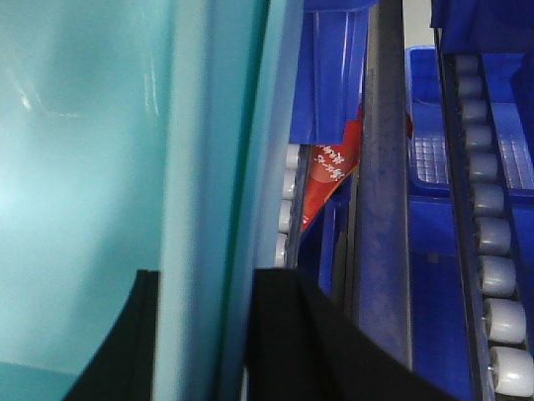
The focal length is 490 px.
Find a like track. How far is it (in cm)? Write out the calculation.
Pixel: (494, 244)
Edges: (477, 236), (510, 236)
Apparent span = 510 - 477 = 33 px
Physical span: about 2.5 cm
Depth = focal length * physical span / apparent span = 490 * 2.5 / 33 = 37.1 cm
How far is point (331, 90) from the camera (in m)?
0.388
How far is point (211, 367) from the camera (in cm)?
8.7
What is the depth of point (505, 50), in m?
0.483
